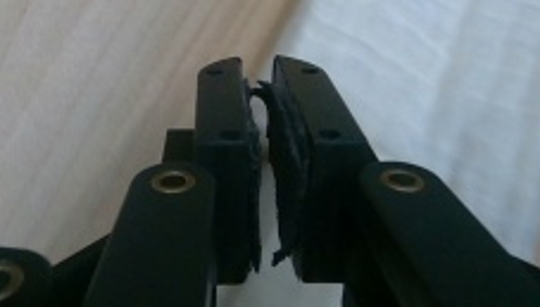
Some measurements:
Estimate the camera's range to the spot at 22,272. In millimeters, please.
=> Around 60 millimeters
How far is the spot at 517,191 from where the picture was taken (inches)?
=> Around 5.5 inches
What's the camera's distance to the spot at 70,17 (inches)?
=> Around 5.1 inches
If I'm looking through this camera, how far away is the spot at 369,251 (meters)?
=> Around 0.077 meters
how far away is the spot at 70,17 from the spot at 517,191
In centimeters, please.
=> Around 12.4 centimeters
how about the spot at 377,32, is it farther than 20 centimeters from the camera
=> No
